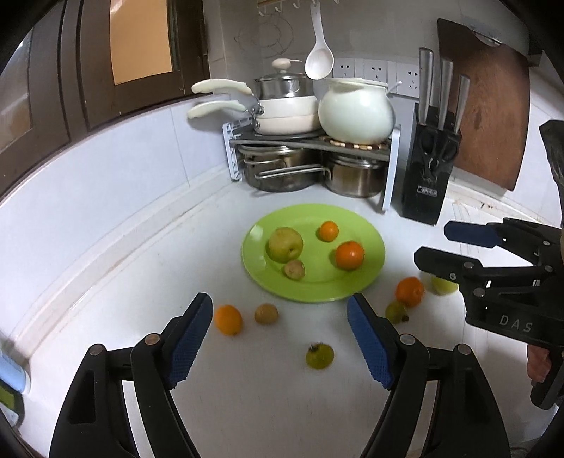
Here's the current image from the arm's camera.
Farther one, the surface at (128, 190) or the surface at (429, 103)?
The surface at (128, 190)
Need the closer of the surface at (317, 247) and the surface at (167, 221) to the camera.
The surface at (317, 247)
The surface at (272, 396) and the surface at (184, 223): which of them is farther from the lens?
The surface at (184, 223)
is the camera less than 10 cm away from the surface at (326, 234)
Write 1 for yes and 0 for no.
0
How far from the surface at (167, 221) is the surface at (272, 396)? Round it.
About 40 cm
